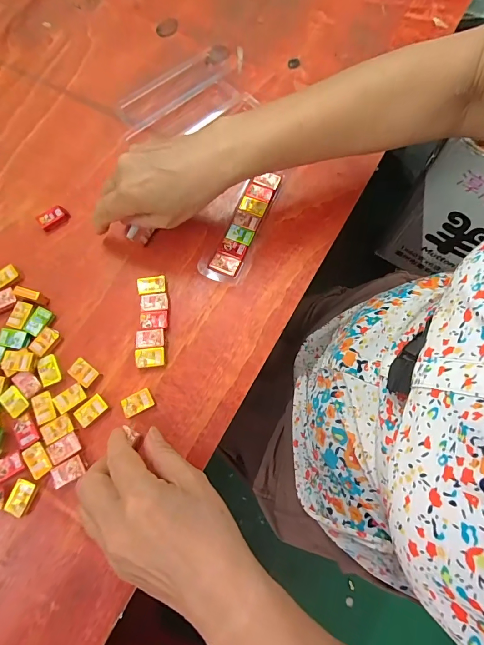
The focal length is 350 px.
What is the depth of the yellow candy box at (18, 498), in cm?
27.6
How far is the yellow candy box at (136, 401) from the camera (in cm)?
29.6
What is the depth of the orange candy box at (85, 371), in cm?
30.4
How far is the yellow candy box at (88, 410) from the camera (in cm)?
29.4
